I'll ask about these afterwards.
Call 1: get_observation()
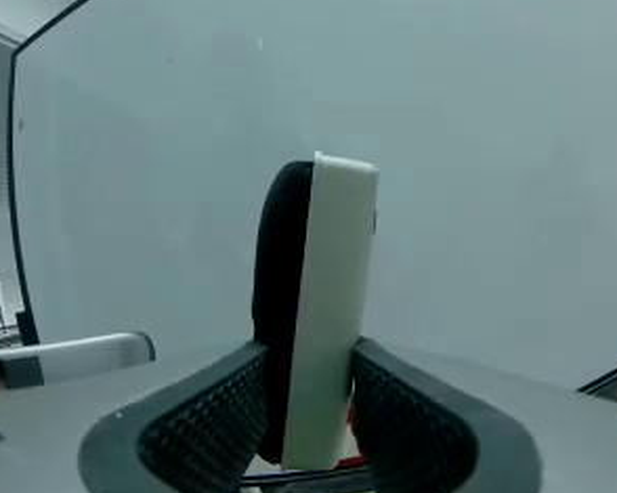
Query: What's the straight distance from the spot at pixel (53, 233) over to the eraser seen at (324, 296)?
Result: 56.2 cm
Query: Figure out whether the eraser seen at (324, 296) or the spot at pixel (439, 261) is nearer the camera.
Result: the eraser seen at (324, 296)
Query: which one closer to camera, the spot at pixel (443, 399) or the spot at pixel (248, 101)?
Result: the spot at pixel (443, 399)
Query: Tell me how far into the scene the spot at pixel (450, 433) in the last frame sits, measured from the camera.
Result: 6.8 cm
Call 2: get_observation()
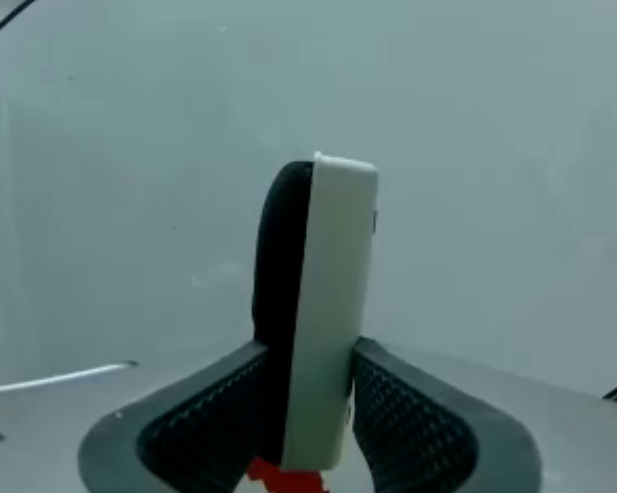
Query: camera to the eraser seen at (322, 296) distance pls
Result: 10.1 cm
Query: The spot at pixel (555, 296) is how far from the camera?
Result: 26.4 cm
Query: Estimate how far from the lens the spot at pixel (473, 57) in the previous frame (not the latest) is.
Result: 31.7 cm
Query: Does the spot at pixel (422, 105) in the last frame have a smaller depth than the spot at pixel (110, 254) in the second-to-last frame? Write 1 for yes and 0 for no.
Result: 1
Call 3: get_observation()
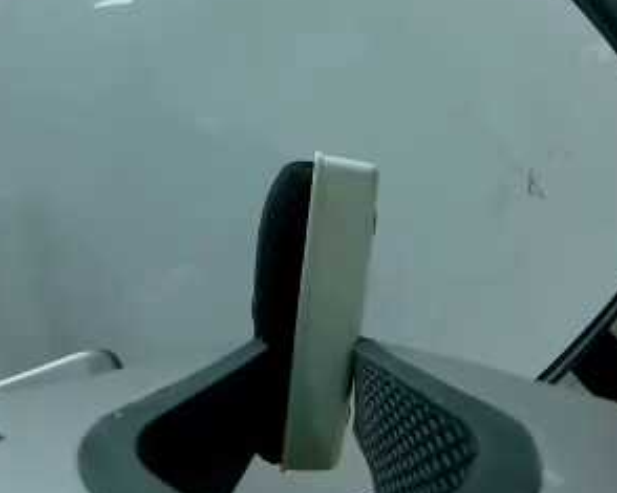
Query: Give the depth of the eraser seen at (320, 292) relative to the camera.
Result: 10.0 cm
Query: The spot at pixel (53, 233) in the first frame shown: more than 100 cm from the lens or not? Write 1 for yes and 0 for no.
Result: 0
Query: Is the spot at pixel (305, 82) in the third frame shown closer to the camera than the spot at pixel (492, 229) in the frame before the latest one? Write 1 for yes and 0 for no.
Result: 1
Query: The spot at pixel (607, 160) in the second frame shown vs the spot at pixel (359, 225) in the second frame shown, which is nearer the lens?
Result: the spot at pixel (359, 225) in the second frame shown
